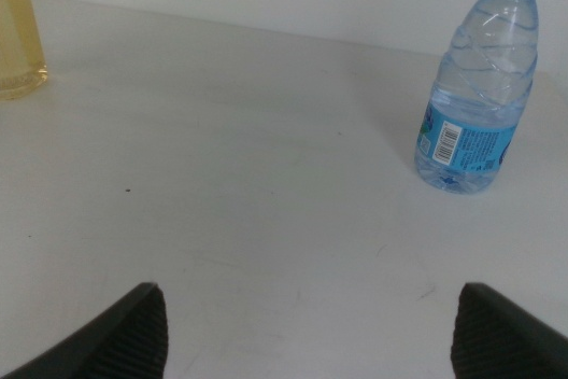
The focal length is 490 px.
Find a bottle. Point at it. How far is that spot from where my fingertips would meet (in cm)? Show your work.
Where the fingertips would meet: pixel (314, 314), depth ≈ 11.9 cm
Bottle: pixel (483, 83), depth ≈ 32.4 cm
Ahead = object depth − fingertip depth = 32.4 − 11.9 = 20.5 cm
Right of the fingertips ≈ 12.3 cm
Down from the fingertips ≈ -9.8 cm
Distance = √(ahead² + right² + down²) = √(20.5² + 12.3² + (-9.8)²) = 25.8 cm
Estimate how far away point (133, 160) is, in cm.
37.5
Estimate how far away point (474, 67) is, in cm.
32.3
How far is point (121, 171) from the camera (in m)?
0.364
